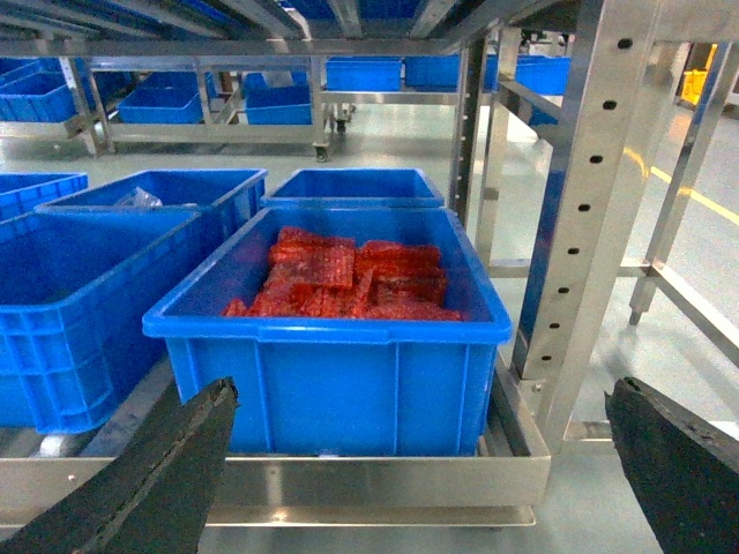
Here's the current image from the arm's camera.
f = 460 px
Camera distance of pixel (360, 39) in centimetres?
109.8 cm
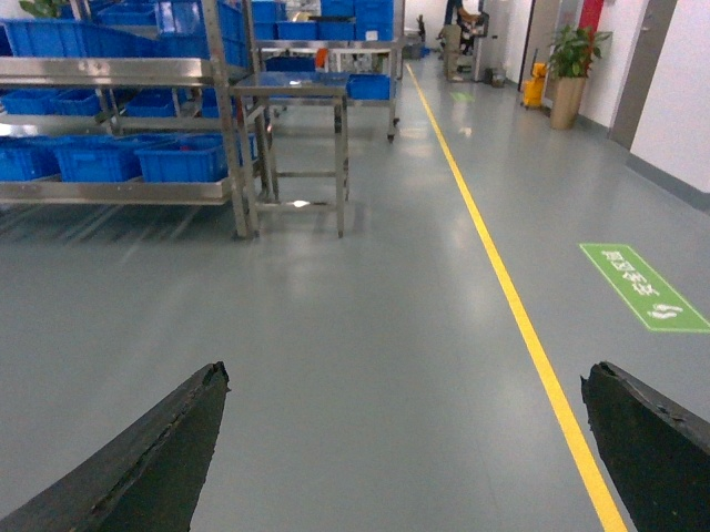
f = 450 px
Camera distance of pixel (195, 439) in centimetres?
8.4 cm
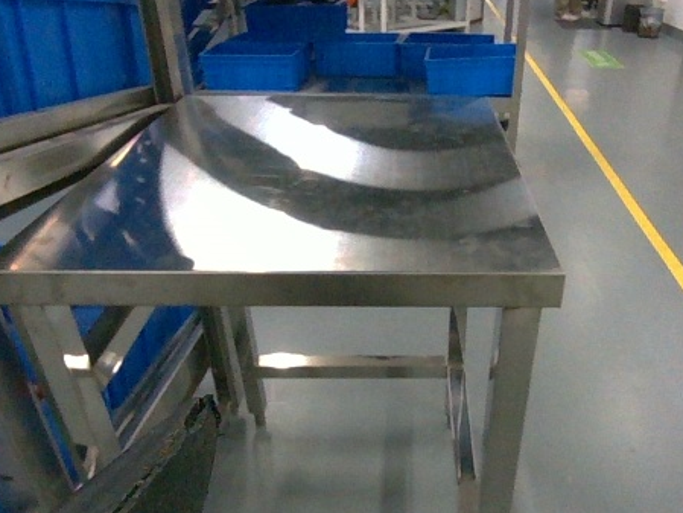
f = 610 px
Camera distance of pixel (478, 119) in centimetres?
97.2 cm
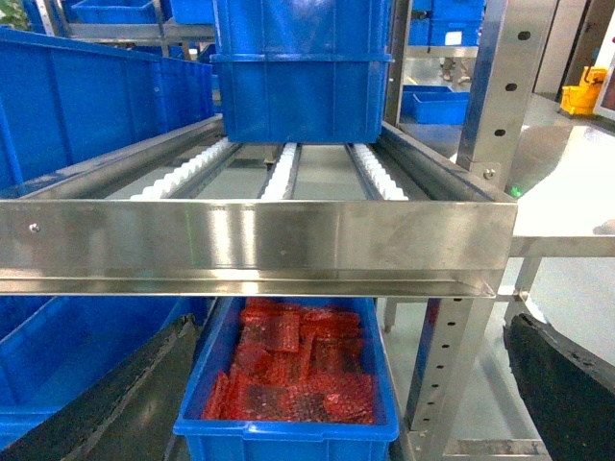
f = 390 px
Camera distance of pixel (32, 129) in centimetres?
44.5 cm
